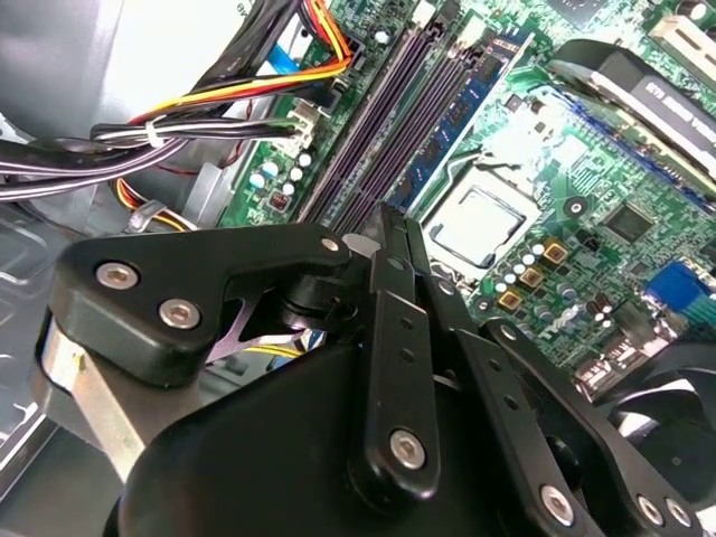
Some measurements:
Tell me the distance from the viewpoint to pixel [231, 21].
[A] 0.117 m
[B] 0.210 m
[B] 0.210 m
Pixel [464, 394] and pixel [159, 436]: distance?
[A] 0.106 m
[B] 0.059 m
[B] 0.059 m
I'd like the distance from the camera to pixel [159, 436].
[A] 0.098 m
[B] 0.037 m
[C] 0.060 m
[C] 0.060 m
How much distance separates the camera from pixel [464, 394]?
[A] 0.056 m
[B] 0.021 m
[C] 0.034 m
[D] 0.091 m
[D] 0.091 m
